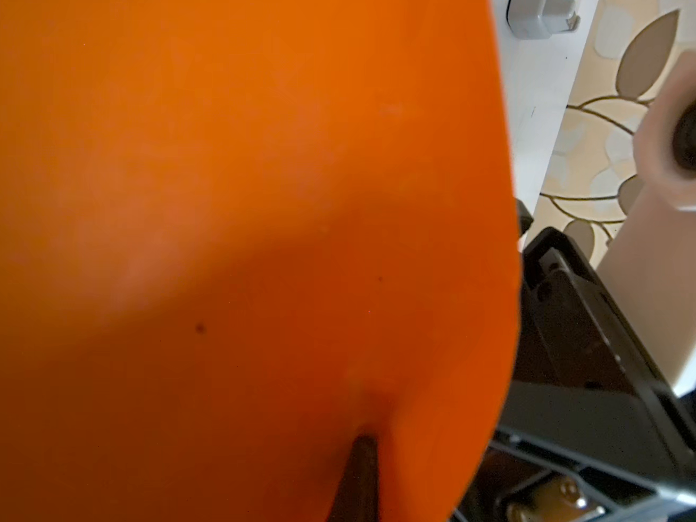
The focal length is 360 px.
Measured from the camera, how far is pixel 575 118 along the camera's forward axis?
55.2 centimetres

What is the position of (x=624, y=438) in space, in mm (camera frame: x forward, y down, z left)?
(84, 42, -70)

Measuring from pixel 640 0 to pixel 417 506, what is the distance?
68.8 centimetres

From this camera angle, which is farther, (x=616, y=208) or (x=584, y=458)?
(x=616, y=208)

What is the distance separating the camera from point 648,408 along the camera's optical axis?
3.44 inches

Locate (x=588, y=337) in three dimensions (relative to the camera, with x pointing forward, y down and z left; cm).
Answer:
(10.5, 2.2, -7.5)

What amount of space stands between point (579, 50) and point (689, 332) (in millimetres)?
514

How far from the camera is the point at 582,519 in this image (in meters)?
0.092

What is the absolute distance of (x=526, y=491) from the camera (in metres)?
0.101

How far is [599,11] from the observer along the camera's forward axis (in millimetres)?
494

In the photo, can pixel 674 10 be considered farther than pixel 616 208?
No

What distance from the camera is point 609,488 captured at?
8.6 cm

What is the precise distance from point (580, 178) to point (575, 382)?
60.0 cm

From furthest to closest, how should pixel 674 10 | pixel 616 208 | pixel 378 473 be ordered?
pixel 616 208 > pixel 674 10 > pixel 378 473

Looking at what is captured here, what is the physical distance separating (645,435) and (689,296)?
4.2 cm

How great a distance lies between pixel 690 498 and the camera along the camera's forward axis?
7.8 centimetres

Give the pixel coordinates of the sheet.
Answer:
(148, 200)

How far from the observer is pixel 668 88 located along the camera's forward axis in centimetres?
9.1
